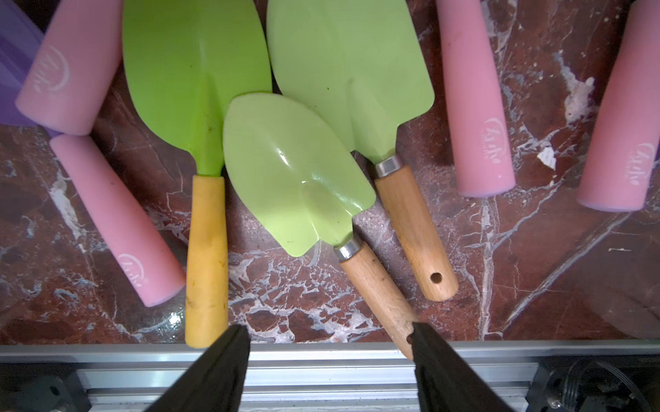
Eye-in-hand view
The lateral and vertical move bringing the gripper in line with the yellow-handled shovel seen at (x=200, y=89) is 7 cm to the left and 8 cm up.
Distance from the fingertips to the wood-handled shovel seen at (x=350, y=70): 13 cm.
In this image, the top shovel seen at (x=296, y=171) sits on the gripper's left.
